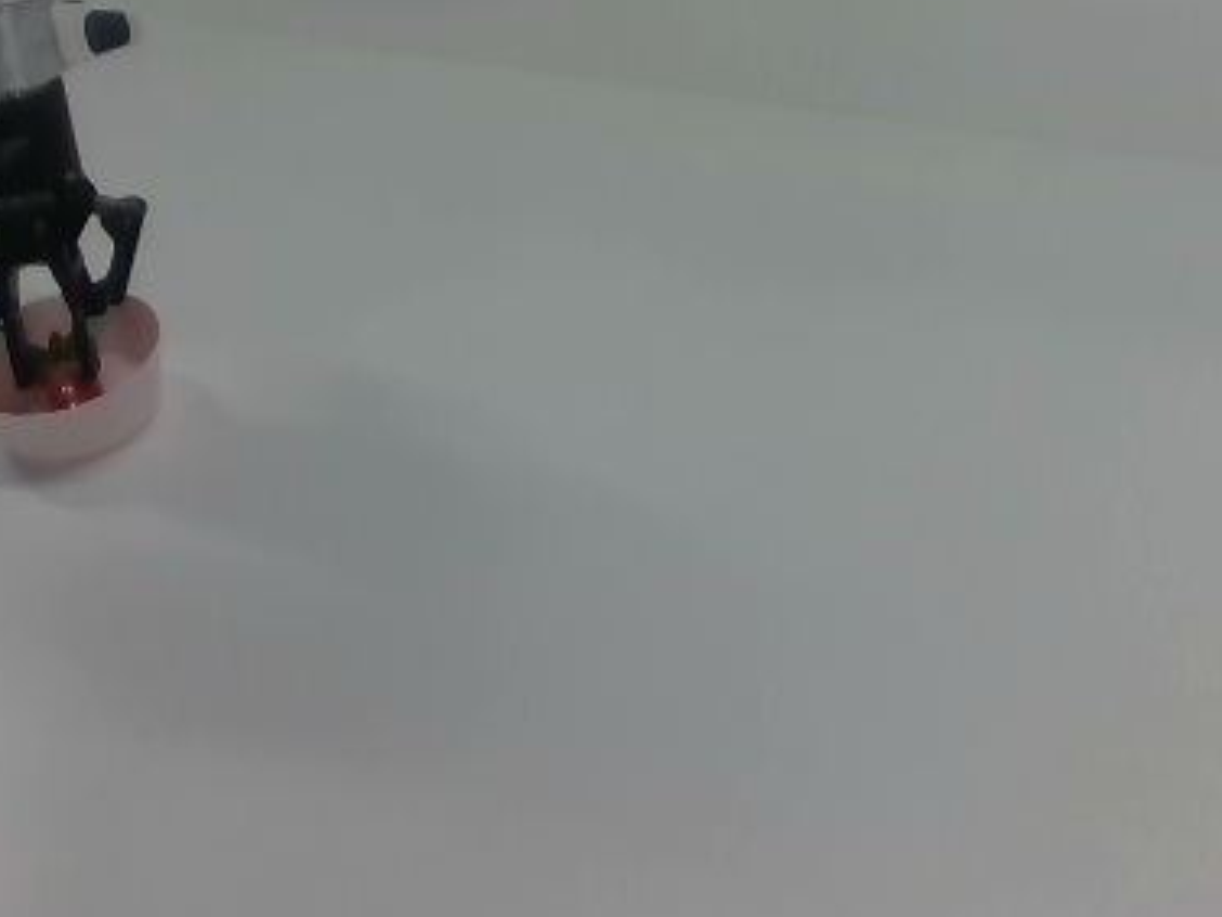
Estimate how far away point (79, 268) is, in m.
1.139
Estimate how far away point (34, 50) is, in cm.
107.3
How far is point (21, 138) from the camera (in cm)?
108.2
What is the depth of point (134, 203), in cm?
113.6
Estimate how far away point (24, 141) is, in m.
1.083
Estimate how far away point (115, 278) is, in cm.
113.0
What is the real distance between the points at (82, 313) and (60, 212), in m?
0.061
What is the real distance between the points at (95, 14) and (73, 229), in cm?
12.2
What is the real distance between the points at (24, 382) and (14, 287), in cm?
5.5
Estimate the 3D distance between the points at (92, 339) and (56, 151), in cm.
11.9
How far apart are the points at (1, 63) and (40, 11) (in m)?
0.037
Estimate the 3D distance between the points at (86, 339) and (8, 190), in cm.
10.8
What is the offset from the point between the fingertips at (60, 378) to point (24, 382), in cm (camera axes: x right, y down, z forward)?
-1.8, 0.1, -1.2
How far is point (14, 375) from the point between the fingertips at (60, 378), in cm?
2.6
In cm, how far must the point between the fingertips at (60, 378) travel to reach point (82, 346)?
3.1
